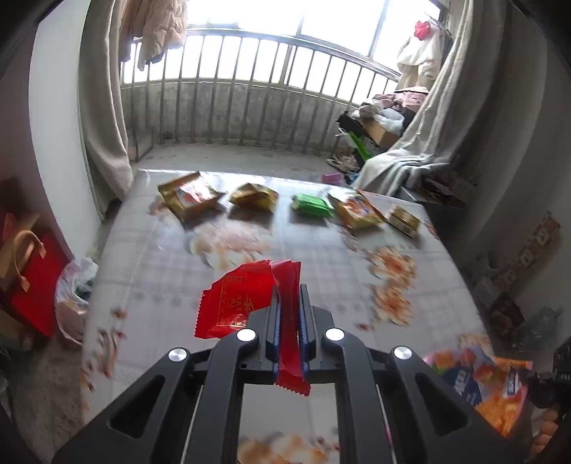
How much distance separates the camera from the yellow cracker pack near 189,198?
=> 38.1cm
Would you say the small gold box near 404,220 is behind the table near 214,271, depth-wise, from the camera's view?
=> yep
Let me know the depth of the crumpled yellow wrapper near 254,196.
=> 40.4cm
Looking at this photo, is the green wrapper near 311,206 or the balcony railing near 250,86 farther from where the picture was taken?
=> the balcony railing
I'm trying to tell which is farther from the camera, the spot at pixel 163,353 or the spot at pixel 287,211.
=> the spot at pixel 287,211
